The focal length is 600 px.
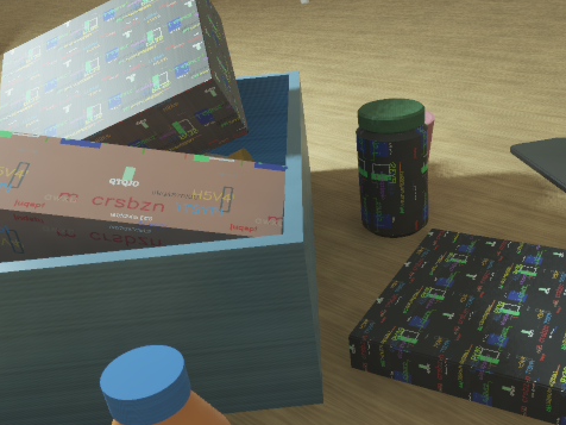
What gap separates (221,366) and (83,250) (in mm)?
120

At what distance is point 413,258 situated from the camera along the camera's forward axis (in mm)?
476

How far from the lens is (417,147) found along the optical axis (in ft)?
1.731

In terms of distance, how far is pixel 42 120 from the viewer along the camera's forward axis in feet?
1.699

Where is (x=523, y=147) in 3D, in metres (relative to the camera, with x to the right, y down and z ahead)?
(0.289, -0.079, 0.711)

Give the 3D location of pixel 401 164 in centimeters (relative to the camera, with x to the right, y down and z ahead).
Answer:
(10.4, -4.2, 52.9)

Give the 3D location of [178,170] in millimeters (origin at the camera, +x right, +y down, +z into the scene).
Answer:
(-69, -27, 418)

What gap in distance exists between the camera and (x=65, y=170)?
40.8 centimetres

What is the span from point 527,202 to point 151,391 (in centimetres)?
49.1

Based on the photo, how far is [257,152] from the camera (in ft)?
2.370

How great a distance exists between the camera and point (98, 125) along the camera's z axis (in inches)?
19.09

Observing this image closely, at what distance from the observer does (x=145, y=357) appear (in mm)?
230

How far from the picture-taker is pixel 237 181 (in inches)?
16.40

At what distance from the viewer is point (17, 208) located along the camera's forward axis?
1.255ft
